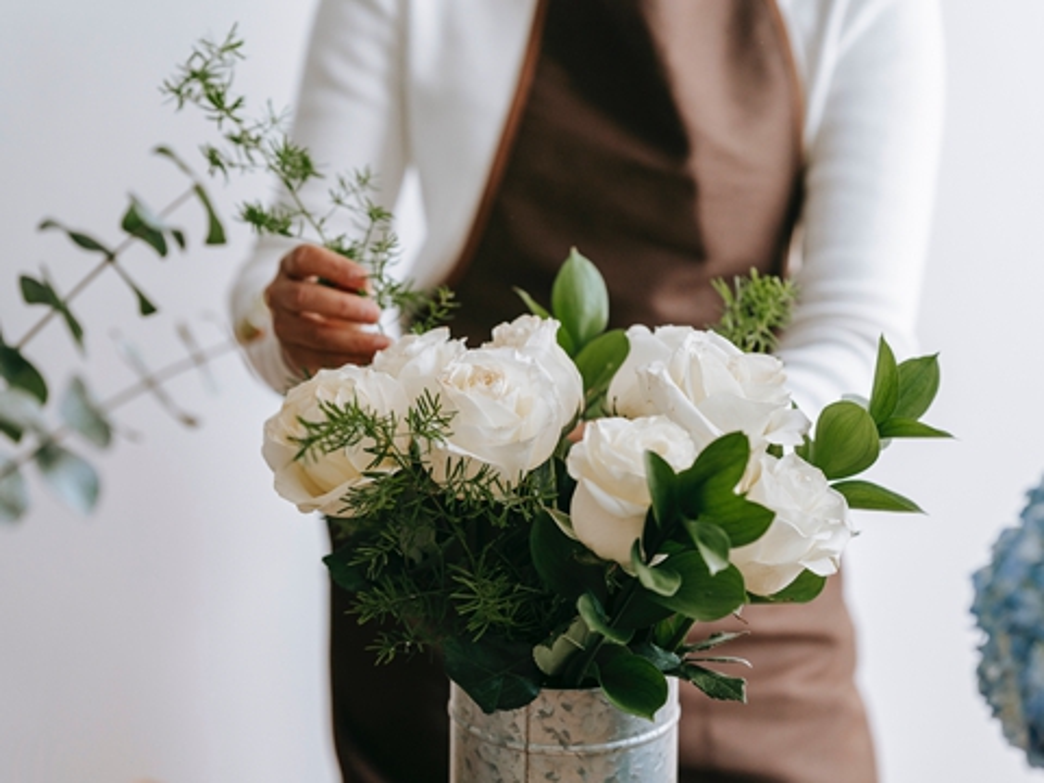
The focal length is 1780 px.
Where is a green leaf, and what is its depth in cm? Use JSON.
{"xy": [721, 490], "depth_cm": 86.3}
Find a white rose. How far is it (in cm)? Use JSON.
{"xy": [705, 388], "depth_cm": 90.6}
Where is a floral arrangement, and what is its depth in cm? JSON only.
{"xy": [590, 494], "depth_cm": 88.1}
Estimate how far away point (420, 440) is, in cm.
92.3
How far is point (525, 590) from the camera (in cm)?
95.1
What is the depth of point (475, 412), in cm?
89.4
